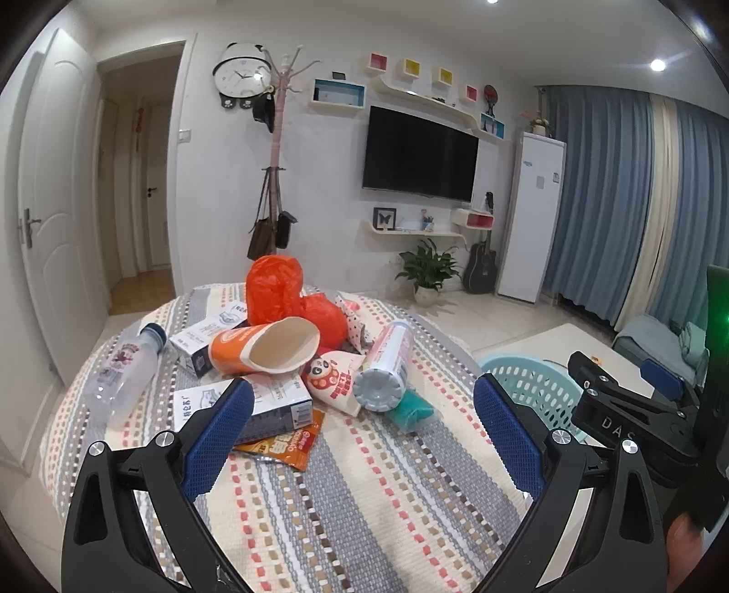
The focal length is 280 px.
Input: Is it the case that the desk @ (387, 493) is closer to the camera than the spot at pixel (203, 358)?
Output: yes
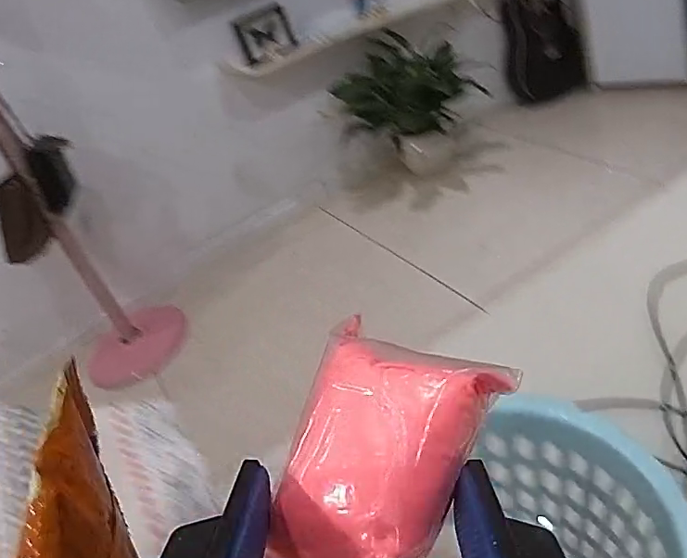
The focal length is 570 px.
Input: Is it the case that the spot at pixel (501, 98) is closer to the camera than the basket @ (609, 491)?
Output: no
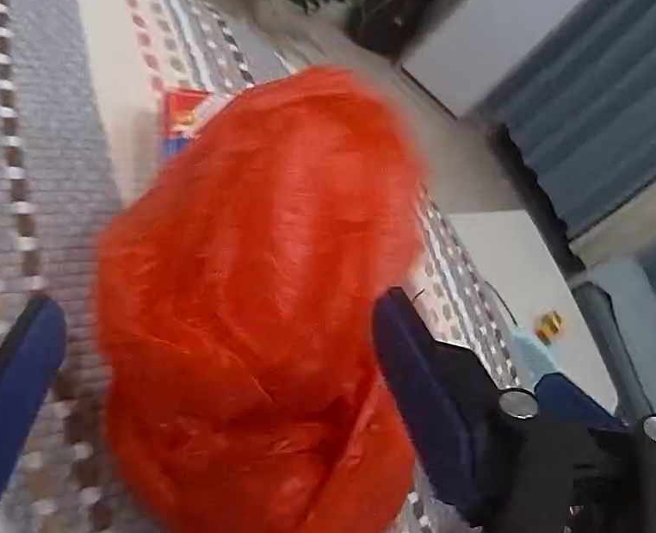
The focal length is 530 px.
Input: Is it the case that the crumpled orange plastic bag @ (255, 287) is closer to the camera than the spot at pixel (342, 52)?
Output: yes
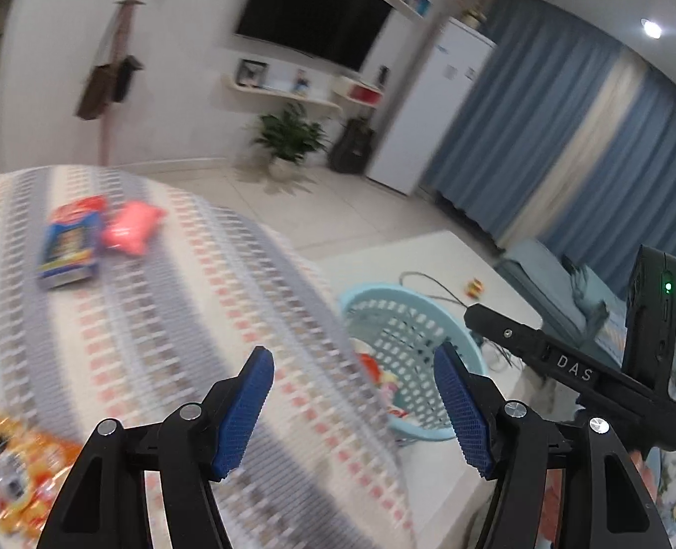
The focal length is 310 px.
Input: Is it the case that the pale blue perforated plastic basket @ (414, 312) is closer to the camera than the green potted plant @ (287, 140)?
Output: yes
